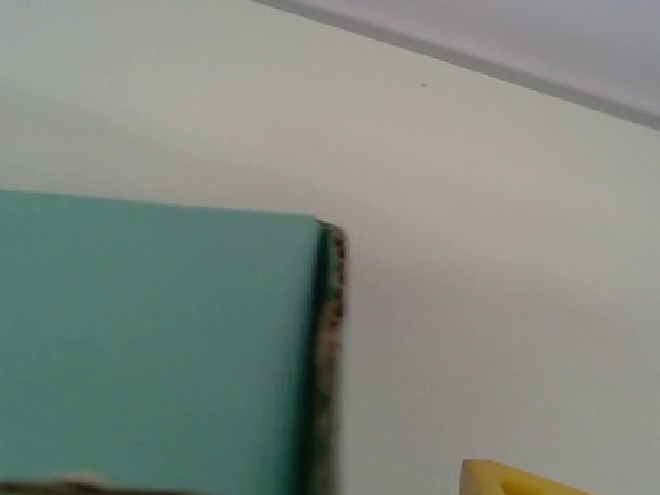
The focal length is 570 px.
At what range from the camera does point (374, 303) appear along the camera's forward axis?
25.3 cm

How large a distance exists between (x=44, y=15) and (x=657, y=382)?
41.7 centimetres

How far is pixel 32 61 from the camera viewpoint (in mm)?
354

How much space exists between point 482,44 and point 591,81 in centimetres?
8.5

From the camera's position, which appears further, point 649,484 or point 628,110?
point 628,110

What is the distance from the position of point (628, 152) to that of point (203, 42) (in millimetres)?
277

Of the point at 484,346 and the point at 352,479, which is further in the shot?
the point at 484,346

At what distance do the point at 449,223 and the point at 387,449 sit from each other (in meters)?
0.123

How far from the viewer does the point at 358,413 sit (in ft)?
0.721

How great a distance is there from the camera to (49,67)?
0.351 m

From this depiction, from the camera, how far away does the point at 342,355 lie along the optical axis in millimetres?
234

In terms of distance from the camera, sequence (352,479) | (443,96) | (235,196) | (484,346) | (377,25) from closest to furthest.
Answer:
(352,479), (484,346), (235,196), (443,96), (377,25)

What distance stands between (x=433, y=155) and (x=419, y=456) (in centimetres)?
17.2

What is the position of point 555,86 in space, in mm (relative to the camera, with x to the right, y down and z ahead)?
(169, -122, 414)

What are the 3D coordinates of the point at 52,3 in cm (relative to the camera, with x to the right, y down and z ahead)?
(-18.2, -16.1, 39.5)

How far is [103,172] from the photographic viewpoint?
0.978 feet

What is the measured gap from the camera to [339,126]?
330 millimetres

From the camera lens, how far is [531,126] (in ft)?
1.117

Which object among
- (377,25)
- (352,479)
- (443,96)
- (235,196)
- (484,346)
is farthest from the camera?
(377,25)

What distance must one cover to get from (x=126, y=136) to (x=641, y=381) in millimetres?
283

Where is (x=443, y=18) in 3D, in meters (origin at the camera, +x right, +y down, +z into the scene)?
(0.086, -0.172, 0.423)

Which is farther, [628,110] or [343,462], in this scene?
[628,110]

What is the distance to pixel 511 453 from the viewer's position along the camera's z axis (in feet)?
0.691
